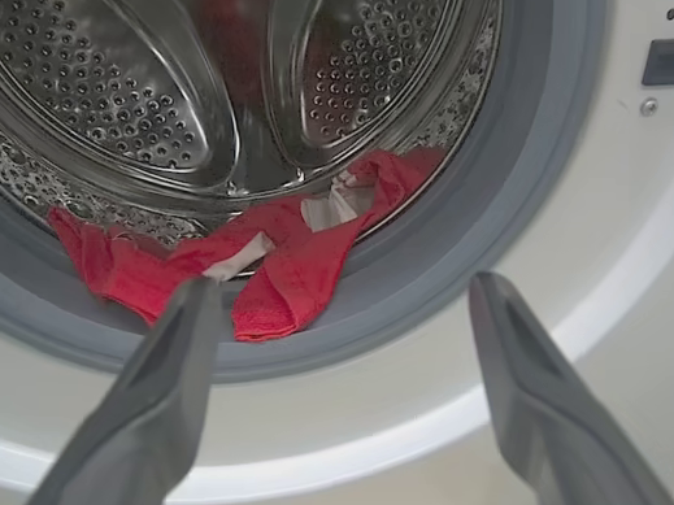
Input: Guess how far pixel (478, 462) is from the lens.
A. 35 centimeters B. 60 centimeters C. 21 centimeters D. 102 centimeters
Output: A. 35 centimeters
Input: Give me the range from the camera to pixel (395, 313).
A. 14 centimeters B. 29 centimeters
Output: B. 29 centimeters
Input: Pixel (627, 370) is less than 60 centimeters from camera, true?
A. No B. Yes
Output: B. Yes
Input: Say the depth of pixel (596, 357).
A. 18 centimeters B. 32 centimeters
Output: B. 32 centimeters
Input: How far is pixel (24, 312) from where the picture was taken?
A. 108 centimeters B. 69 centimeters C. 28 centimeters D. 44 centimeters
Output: C. 28 centimeters
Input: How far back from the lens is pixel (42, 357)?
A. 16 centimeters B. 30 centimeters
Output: B. 30 centimeters
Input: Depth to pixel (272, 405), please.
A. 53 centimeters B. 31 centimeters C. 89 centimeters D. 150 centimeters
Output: B. 31 centimeters
